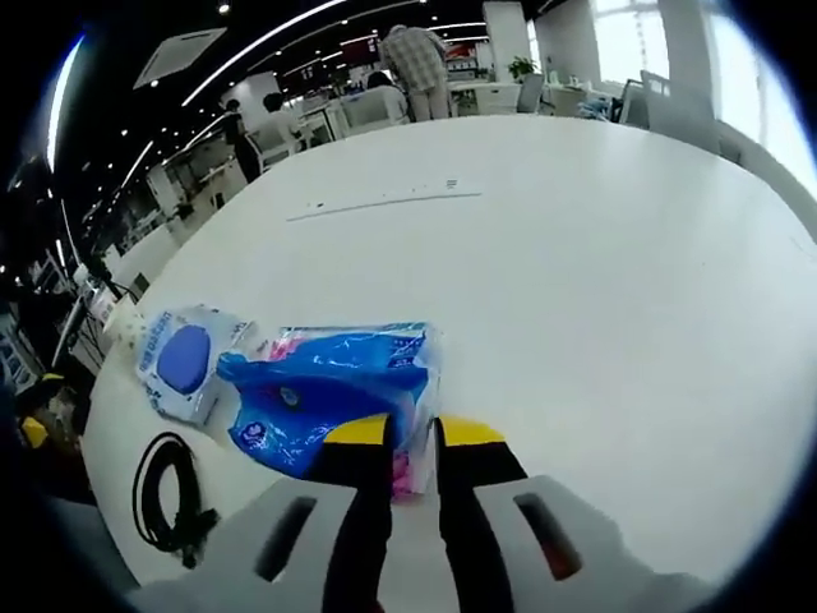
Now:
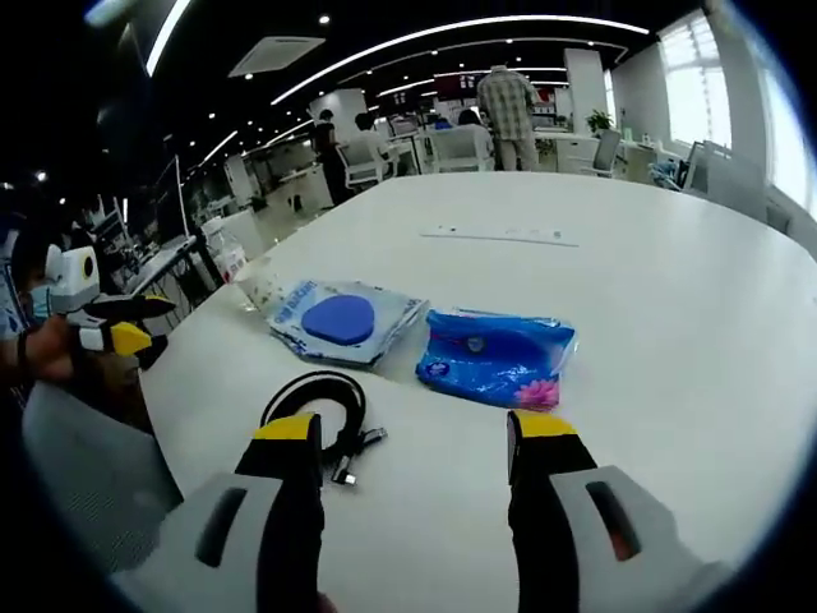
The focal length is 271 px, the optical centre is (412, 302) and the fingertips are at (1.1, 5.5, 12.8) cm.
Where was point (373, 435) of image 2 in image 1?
[209, 519]
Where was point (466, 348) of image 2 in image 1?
[281, 399]
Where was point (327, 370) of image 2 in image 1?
[169, 431]
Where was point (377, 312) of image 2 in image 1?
[212, 344]
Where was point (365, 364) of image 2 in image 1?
[196, 421]
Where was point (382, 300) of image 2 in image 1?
[216, 327]
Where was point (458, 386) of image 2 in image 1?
[276, 455]
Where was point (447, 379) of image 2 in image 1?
[264, 446]
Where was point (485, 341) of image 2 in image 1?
[298, 392]
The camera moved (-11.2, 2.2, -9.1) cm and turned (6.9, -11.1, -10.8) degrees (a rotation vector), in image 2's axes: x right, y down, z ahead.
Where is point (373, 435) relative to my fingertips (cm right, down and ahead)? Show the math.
Match in image 1: (209, 519)
Lens distortion: too large to triangulate
Estimated depth ≈ 19.4 cm
Right of the camera ≈ -3.1 cm
Down from the camera ≈ 10.6 cm
Offset = (right, down, depth) - fingertips = (-3.1, 10.6, 19.4) - (1.1, 5.5, 12.8) = (-4.2, 5.1, 6.6) cm
Between the fingers? no
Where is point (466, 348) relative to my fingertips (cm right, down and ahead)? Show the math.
Match in image 1: (281, 399)
Lens distortion: too large to triangulate
Estimated depth ≈ 23.3 cm
Right of the camera = (x - centre x) * depth / focal length = (466 - 412) * 23.3 / 271 = 4.6 cm
Down from the camera = (y - centre y) * depth / focal length = (348 - 302) * 23.3 / 271 = 4.0 cm
Offset = (right, down, depth) - fingertips = (4.6, 4.0, 23.3) - (1.1, 5.5, 12.8) = (3.5, -1.5, 10.5) cm
Between the fingers? no
